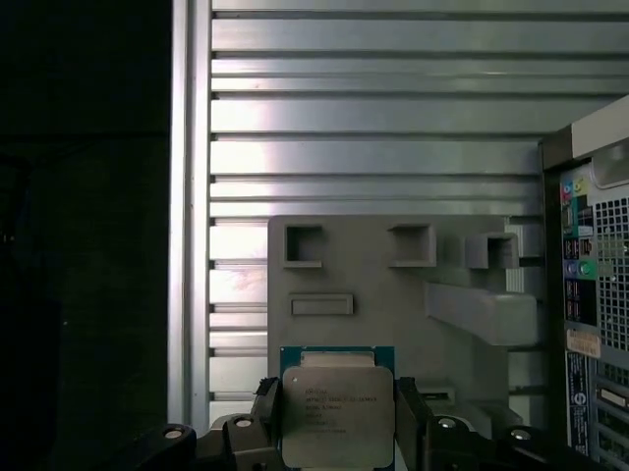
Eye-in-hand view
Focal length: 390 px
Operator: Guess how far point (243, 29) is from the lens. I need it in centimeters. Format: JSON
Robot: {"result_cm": 37.0}
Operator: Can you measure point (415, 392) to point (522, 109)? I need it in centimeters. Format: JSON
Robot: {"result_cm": 33.4}
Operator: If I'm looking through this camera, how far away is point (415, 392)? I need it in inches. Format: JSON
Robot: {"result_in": 5.6}
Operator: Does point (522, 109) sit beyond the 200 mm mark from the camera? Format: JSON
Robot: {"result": true}
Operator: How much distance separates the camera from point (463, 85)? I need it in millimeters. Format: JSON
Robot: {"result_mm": 370}
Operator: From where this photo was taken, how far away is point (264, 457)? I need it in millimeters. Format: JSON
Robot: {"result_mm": 90}
